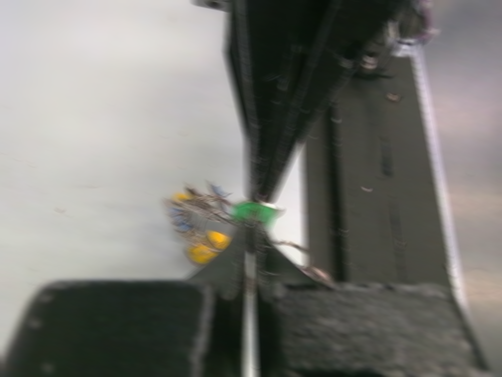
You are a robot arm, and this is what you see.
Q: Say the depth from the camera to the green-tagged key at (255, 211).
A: About 6.1 inches.
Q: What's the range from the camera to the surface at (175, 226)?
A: 12.3 inches from the camera.
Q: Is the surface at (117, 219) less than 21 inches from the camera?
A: Yes
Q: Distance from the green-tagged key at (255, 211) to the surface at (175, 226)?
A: Just about 7.1 inches.
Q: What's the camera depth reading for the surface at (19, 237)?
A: 11.5 inches from the camera.
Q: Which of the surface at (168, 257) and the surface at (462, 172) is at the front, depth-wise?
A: The surface at (168, 257) is closest.
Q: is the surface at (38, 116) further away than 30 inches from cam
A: No
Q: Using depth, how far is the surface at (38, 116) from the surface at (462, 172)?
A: 19.4 inches
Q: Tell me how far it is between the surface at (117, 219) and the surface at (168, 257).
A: Just about 2.6 inches.
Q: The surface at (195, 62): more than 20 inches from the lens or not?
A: No
